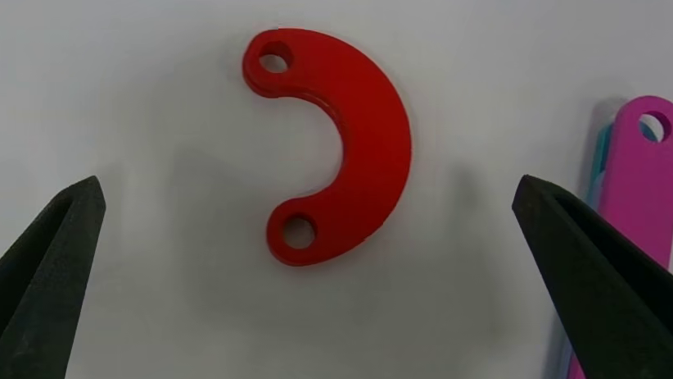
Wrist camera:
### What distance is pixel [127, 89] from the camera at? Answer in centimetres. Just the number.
15.6

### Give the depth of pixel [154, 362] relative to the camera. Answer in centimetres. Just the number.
13.8

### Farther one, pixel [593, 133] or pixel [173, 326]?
pixel [593, 133]

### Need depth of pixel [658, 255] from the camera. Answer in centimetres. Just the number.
15.5

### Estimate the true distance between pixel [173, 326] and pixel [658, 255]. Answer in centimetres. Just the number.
13.5

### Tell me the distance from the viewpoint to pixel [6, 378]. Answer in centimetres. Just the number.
6.7

